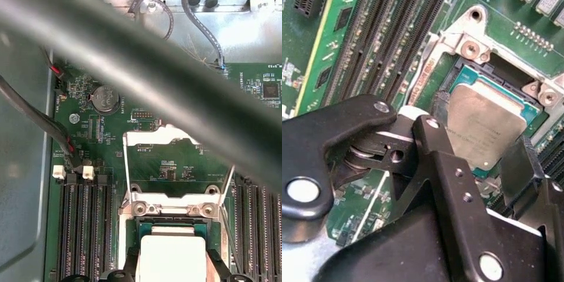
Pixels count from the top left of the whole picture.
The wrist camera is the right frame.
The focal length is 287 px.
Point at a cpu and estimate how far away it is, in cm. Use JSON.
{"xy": [484, 119], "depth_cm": 14.8}
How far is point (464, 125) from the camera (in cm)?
15.0
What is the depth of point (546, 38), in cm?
13.2
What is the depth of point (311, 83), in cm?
12.1
